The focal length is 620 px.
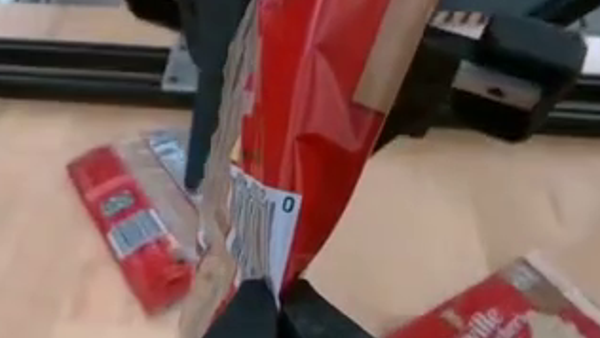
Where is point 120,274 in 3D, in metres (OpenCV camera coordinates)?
(-0.121, 0.071, 0.401)

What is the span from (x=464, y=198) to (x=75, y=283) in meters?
0.30

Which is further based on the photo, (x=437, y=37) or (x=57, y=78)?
(x=57, y=78)

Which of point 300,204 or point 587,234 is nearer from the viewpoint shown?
point 300,204

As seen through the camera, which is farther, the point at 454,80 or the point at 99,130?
the point at 99,130

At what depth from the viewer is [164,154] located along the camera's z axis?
47.6cm

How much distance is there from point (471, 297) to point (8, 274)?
0.30 meters

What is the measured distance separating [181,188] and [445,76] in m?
0.27

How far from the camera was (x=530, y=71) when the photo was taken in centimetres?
22.2

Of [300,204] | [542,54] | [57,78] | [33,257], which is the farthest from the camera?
[57,78]

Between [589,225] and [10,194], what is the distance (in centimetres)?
43.5

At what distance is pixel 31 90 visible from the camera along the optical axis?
533 mm

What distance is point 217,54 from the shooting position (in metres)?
0.23

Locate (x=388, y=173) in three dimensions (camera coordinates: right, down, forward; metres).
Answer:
(0.068, 0.004, 0.506)

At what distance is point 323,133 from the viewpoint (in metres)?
0.10

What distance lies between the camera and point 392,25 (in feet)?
0.34

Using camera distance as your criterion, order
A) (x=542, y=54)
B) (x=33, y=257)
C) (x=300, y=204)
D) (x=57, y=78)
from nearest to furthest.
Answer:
(x=300, y=204) → (x=542, y=54) → (x=33, y=257) → (x=57, y=78)

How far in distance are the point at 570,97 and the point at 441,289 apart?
0.874 ft

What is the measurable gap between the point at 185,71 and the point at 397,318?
288 mm

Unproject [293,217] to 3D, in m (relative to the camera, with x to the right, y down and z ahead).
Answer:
(-0.001, 0.008, 0.100)

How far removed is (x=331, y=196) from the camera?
0.10 meters

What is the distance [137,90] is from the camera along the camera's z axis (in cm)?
53.5

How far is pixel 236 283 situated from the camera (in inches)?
4.22
